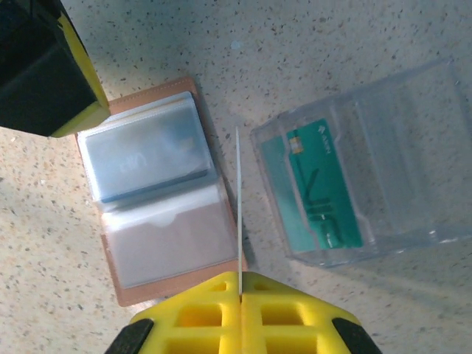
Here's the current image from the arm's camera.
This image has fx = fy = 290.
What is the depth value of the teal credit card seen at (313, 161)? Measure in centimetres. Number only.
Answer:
19.1
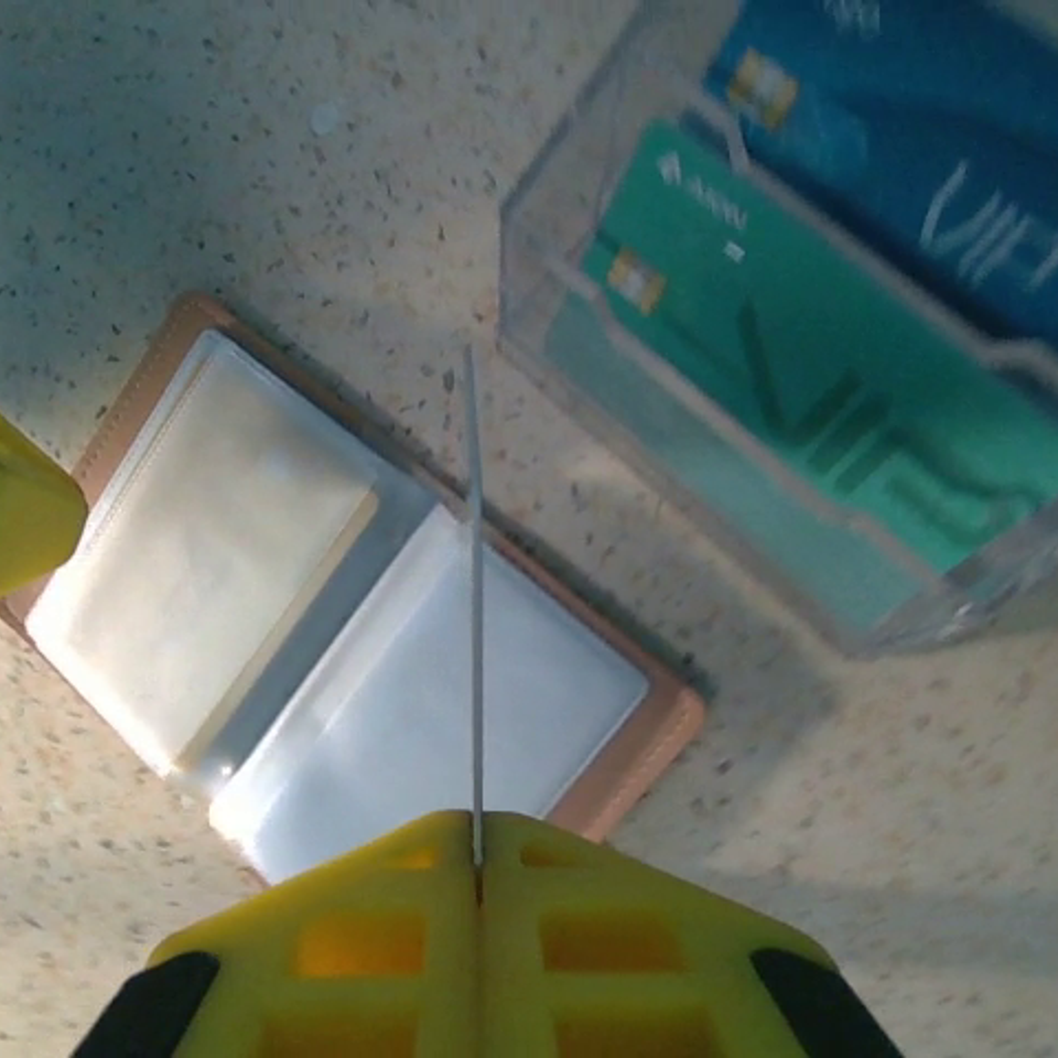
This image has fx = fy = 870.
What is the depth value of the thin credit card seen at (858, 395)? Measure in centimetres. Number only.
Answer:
14.2
